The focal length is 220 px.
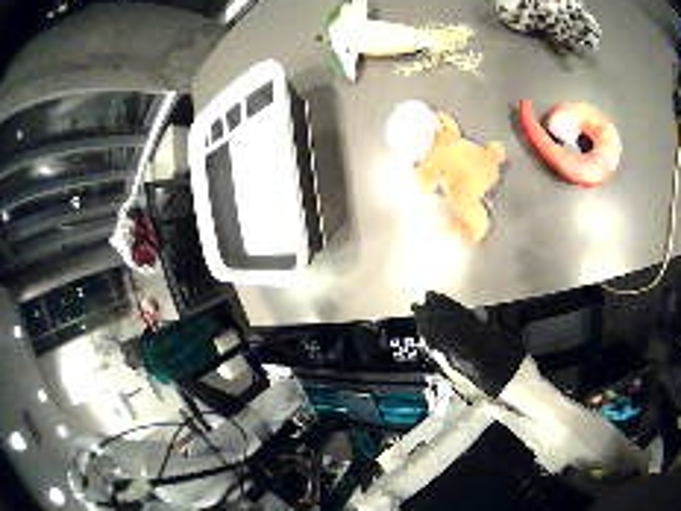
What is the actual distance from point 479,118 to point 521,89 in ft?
0.277

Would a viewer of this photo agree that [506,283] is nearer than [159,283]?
Yes

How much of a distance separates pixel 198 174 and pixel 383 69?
45.0cm

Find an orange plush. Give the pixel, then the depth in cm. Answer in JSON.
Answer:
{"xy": [462, 171], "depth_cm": 22.4}

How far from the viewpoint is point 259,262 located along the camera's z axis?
1.510 ft

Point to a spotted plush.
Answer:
(547,13)

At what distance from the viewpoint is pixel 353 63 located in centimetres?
30.3

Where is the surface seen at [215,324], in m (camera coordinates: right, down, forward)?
(-1.243, 0.672, 1.985)

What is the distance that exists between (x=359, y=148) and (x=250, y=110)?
258 mm

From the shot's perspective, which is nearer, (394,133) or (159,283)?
(394,133)

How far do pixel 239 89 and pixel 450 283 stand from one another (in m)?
0.507

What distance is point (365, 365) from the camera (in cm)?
43.2

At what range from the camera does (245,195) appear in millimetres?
515

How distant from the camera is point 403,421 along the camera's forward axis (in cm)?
38.6

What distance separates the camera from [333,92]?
1.185ft

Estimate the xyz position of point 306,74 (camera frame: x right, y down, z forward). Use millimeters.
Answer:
(-78, -372, 376)

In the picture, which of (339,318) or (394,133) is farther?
(339,318)

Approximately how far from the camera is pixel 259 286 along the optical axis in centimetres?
61.7

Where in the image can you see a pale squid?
[383, 36]

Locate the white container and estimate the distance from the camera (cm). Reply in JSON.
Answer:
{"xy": [256, 174], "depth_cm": 48.3}

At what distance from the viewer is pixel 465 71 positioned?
0.785 ft

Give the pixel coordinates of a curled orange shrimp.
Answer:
(573,139)
